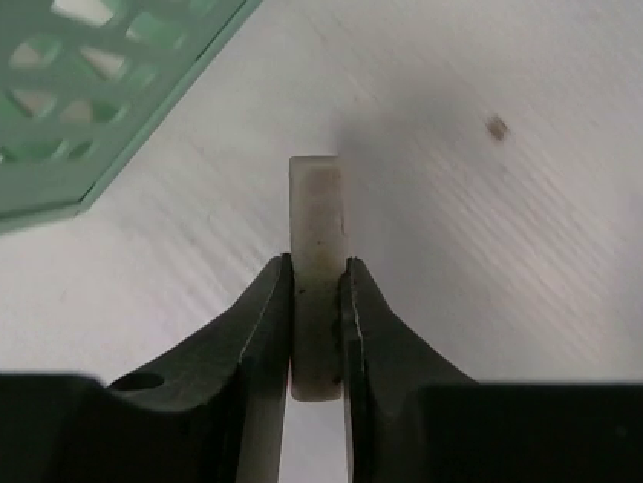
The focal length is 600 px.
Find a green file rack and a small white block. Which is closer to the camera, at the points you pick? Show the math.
Green file rack: at (83, 28), depth ≈ 10.8 cm
Small white block: at (317, 212), depth ≈ 13.3 cm
Compare the depths: 10.8 < 13.3
Closer to the camera: green file rack
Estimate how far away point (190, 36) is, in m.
0.15
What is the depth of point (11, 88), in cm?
10.3
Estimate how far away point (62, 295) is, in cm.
18.4
